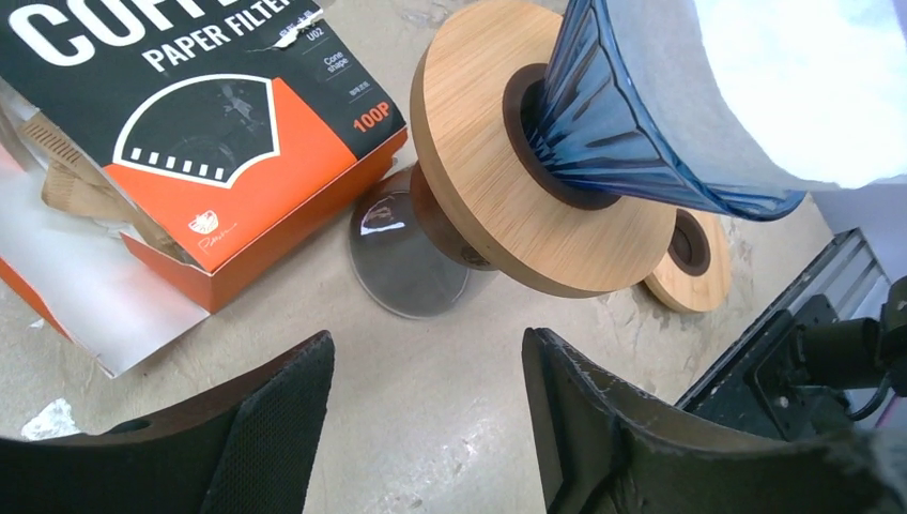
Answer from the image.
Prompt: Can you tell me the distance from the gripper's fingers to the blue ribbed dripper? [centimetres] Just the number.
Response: 7.6

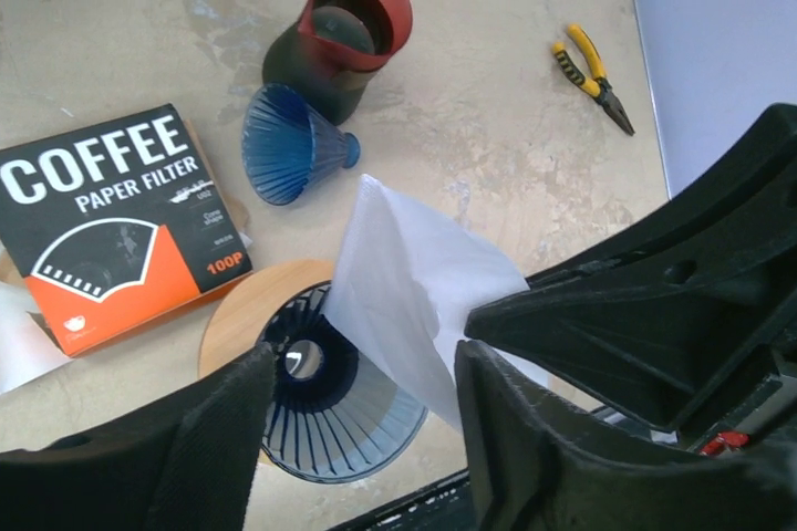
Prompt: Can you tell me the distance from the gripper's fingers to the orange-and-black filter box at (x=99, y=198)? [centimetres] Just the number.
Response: 26.2

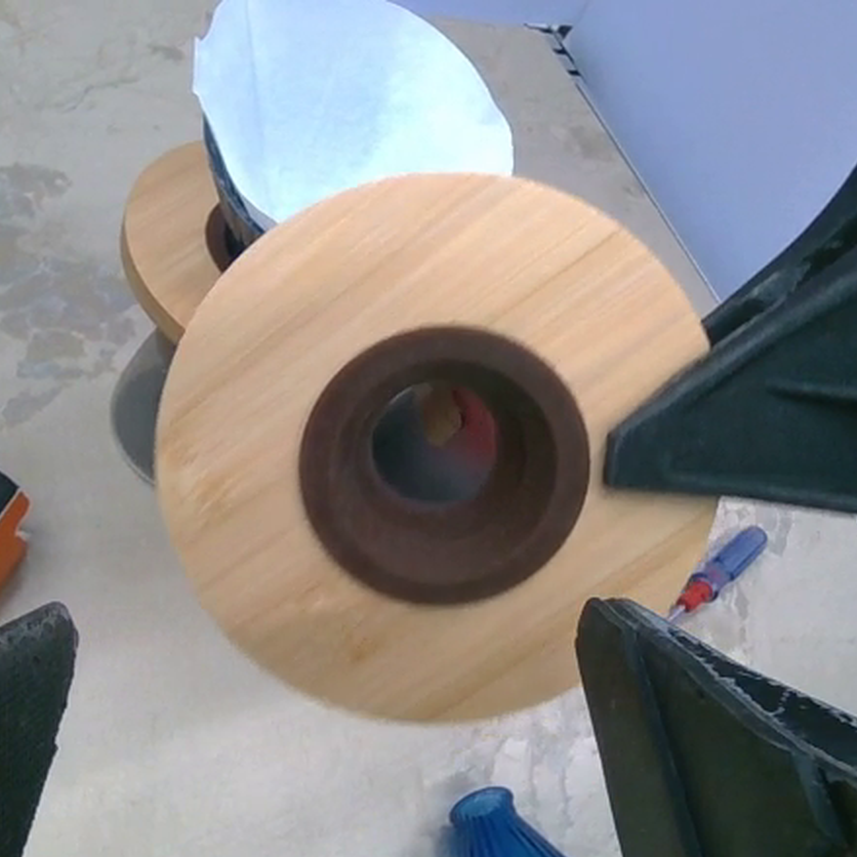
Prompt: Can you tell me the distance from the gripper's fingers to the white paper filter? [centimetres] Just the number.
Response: 19.1

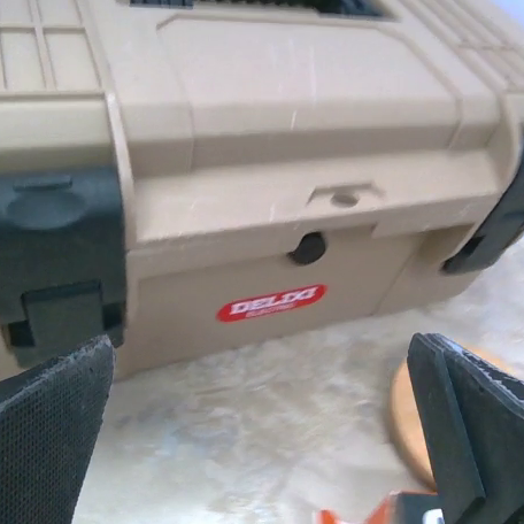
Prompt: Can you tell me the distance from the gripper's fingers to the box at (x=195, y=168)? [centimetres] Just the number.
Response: 8.8

